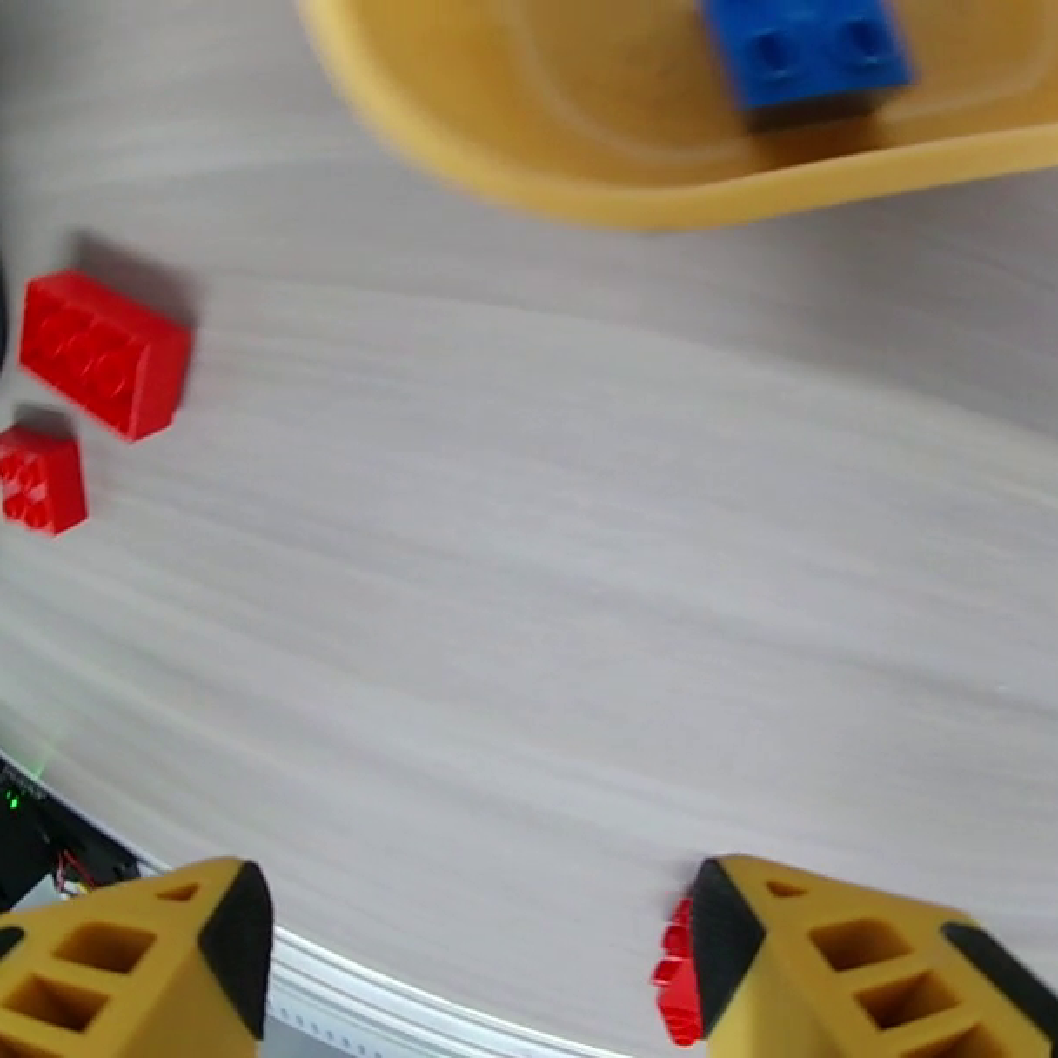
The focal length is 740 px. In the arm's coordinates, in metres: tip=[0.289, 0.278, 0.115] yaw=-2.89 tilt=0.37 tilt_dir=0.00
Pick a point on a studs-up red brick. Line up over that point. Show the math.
Studs-up red brick: at (98, 347)
Spot straight below the gripper: (647, 589)
Gap right in the picture ≈ -0.157 m
Gap up in the picture ≈ 0.062 m
Picture right, in the arm's axes = (cos(yaw), sin(yaw)) = (cos(-2.89), sin(-2.89)) = (-0.969, -0.249)
Picture up, in the arm's axes = (-sin(yaw), cos(yaw)) = (0.249, -0.969)
Move = gap right × picture right + gap up × picture up = -0.157 × (-0.969, -0.249) + 0.062 × (0.249, -0.969) = (0.168, -0.021) m
Goal = tip + move = (0.289, 0.278) + (0.168, -0.021) = (0.457, 0.257) m
Length of the move = √(0.168² + (-0.021)²) = 0.169 m
Already lined up (within 0.02 m)? 0.169 ≥ 0.02, so no
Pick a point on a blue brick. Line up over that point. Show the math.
Blue brick: at (794, 53)
Spot straight below the gripper: (647, 589)
Gap right in the picture ≈ 0.027 m
Gap up in the picture ≈ 0.116 m
Picture right, in the arm's axes = (cos(yaw), sin(yaw)) = (cos(-2.89), sin(-2.89)) = (-0.969, -0.249)
Picture up, in the arm's axes = (-sin(yaw), cos(yaw)) = (0.249, -0.969)
Move = gap right × picture right + gap up × picture up = 0.027 × (-0.969, -0.249) + 0.116 × (0.249, -0.969) = (0.003, -0.119) m
Goal = tip + move = (0.289, 0.278) + (0.003, -0.119) = (0.292, 0.159) m
Length of the move = √(0.003² + (-0.119)²) = 0.119 m
Already lined up (within 0.02 m)? 0.119 ≥ 0.02, so no
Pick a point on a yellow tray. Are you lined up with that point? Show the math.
Yellow tray: at (587, 112)
Spot straight below the gripper: (647, 589)
Gap right in the picture ≈ -0.016 m
Gap up in the picture ≈ 0.111 m
Picture right, in the arm's axes = (cos(yaw), sin(yaw)) = (cos(-2.89), sin(-2.89)) = (-0.969, -0.249)
Picture up, in the arm's axes = (-sin(yaw), cos(yaw)) = (0.249, -0.969)
Move = gap right × picture right + gap up × picture up = -0.016 × (-0.969, -0.249) + 0.111 × (0.249, -0.969) = (0.043, -0.104) m
Goal = tip + move = (0.289, 0.278) + (0.043, -0.104) = (0.332, 0.174) m
Length of the move = √(0.043² + (-0.104)²) = 0.113 m
Lined up (within 0.02 m)? 0.113 ≥ 0.02, so no
